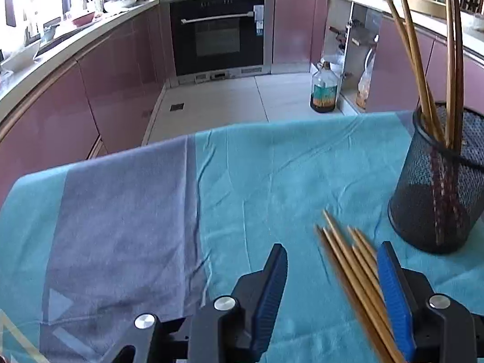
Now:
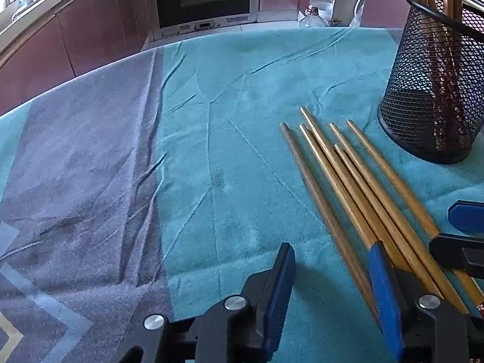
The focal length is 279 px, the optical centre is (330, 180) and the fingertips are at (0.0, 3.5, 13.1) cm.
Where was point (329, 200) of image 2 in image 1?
[348, 293]
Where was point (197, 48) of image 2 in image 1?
[225, 140]
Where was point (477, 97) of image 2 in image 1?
[473, 197]
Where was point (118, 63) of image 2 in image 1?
[151, 148]
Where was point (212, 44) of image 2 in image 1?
[239, 138]
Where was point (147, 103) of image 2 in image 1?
[187, 197]
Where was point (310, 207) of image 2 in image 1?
[334, 300]
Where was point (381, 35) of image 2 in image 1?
[391, 122]
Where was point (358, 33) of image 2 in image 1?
[371, 120]
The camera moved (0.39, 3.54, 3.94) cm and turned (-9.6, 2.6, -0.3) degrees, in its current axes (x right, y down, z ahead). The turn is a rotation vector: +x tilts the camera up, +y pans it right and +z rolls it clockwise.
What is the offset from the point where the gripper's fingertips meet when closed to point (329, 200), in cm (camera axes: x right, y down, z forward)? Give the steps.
Match in image 1: (348, 293)
Lens distortion: too large to triangulate
Depth by eye ≈ 14.2 cm
Right of the camera = (x - centre x) * depth / focal length = (329 - 330) * 14.2 / 279 = -0.1 cm
Down from the camera = (y - centre y) * depth / focal length = (200 - 180) * 14.2 / 279 = 1.0 cm
From the fingertips = (right, down, depth) - fingertips = (-0.1, 1.0, 14.2) - (0.0, 3.5, 13.1) = (-0.1, -2.5, 1.1) cm
Is that point where the fingertips would close? no
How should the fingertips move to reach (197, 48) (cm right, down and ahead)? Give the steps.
Match in image 1: (225, 140)
Lens distortion: too large to triangulate
Depth by eye ≈ 21.1 cm
Right of the camera ≈ -12.1 cm
Down from the camera ≈ -12.0 cm
From the fingertips = (right, down, depth) - fingertips = (-12.1, -12.0, 21.1) - (0.0, 3.5, 13.1) = (-12.1, -15.5, 8.0) cm
Is that point where the fingertips would close? no
